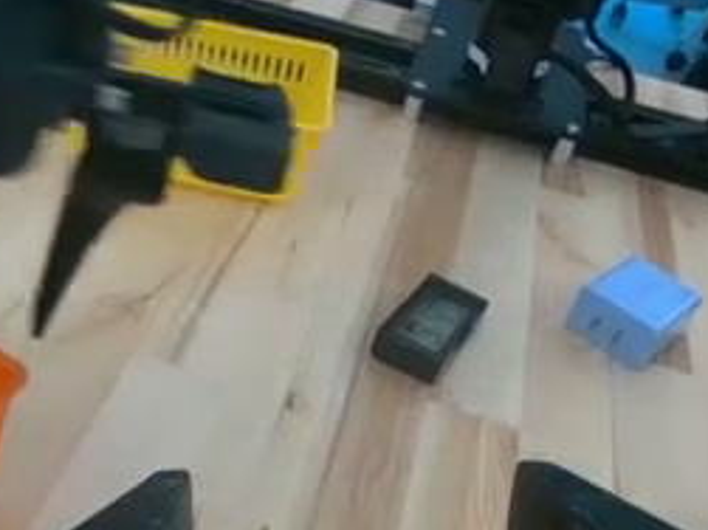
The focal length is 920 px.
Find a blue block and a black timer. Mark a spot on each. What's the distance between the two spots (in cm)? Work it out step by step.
Blue block: pixel (633, 308), depth ≈ 45.7 cm
Black timer: pixel (427, 328), depth ≈ 43.7 cm
Offset in the image plane ≈ 10.7 cm
Depth offset = 45.7 − 43.7 = 2.0 cm
Straight-line distance = √(offset in the image plane² + depth offset²) = √(10.7² + 2.0²) = 10.9 cm
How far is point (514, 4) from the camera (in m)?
0.600
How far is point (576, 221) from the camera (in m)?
0.568
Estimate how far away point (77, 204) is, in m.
0.281
